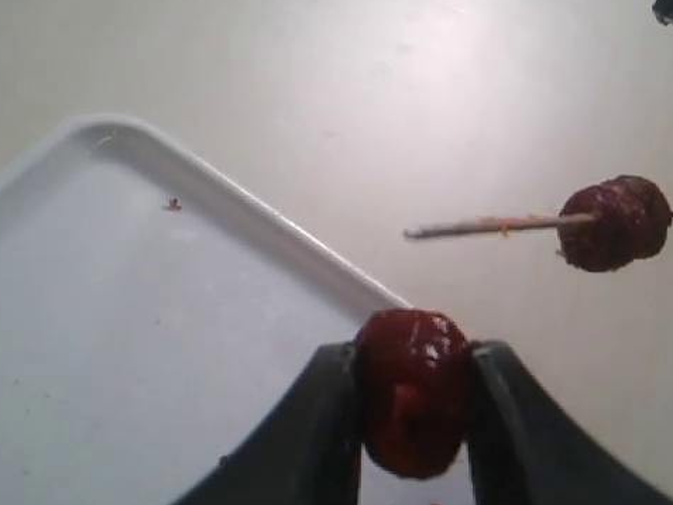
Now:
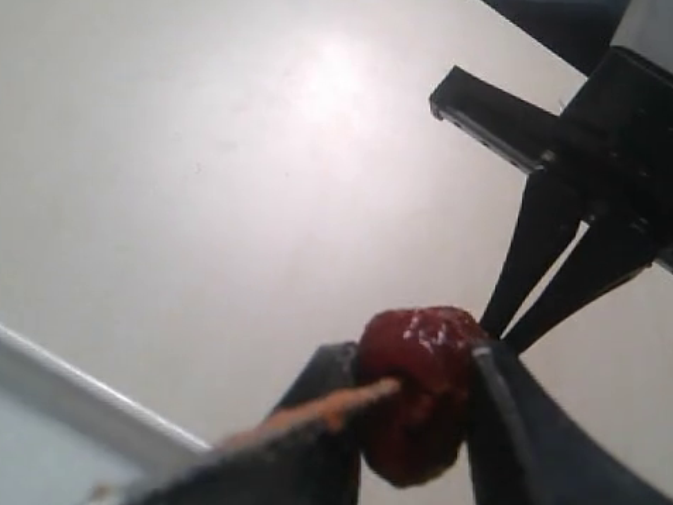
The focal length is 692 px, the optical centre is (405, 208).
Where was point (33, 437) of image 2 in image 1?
[272, 279]
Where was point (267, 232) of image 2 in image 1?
[442, 128]
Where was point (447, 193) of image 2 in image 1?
[603, 105]
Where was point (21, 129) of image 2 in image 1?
[239, 25]
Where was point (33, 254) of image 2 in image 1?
[258, 132]
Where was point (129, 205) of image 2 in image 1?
[328, 96]
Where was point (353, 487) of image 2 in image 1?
on the gripper
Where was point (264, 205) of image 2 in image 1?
[439, 104]
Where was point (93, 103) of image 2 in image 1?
[293, 5]
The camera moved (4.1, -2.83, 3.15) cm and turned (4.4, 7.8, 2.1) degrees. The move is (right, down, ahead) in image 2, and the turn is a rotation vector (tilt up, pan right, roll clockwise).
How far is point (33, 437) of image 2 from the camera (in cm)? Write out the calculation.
Match in image 1: (272, 279)
Lens distortion: small
Without the rotation = (272, 279) rotated by (-4.4, -7.8, -2.1) degrees = (173, 344)
Shift in x = 173 − 33 = 140 px
Pixels from centre = 173 − 405 = -232 px
Depth = (focal length × move right − pixels from centre × move ahead) ÷ shift = (692 × 4.1 − (-232) × 3.15) ÷ 140 = (2837.2 − (-730.8)) ÷ 140 = 3568 ÷ 140 = 25.5 cm
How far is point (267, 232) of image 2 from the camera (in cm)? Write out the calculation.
Match in image 1: (442, 128)
Lens distortion: small
Without the rotation = (442, 128) rotated by (-4.4, -7.8, -2.1) degrees = (346, 182)
Shift in x = 346 − 267 = 79 px
Pixels from centre = 346 − 405 = -59 px
Depth = (focal length × move right − pixels from centre × move ahead) ÷ shift = (692 × 4.1 − (-59) × 3.15) ÷ 79 = (2837.2 − (-185.85)) ÷ 79 = 3023.05 ÷ 79 = 38.3 cm
